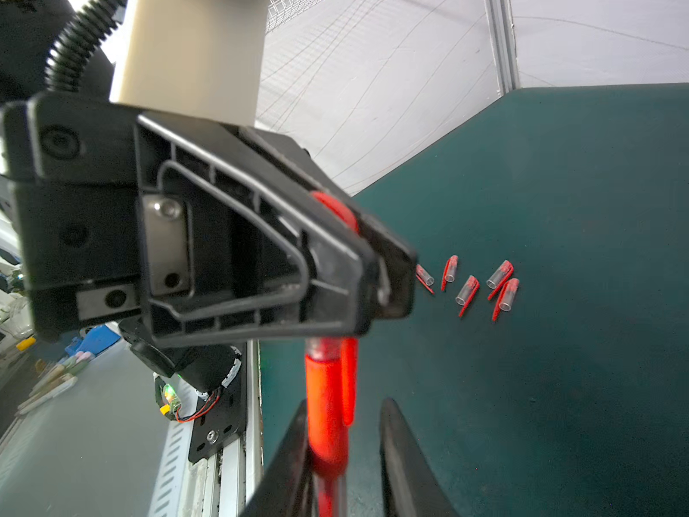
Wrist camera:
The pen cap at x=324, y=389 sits 3.4cm from the gripper's fingertips.
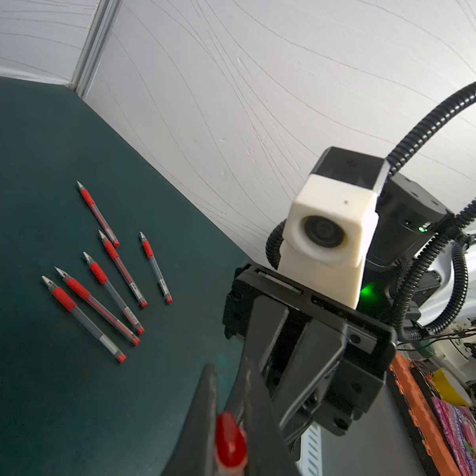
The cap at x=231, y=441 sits 2.3cm from the gripper's fingertips.
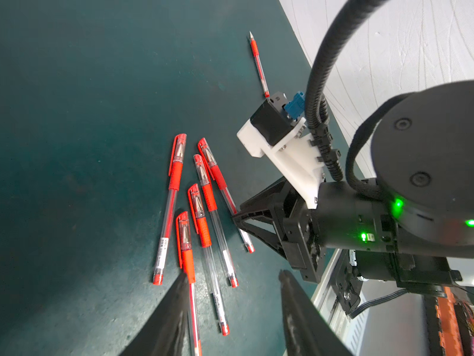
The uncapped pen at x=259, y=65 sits 37.5cm from the gripper's fingertips.
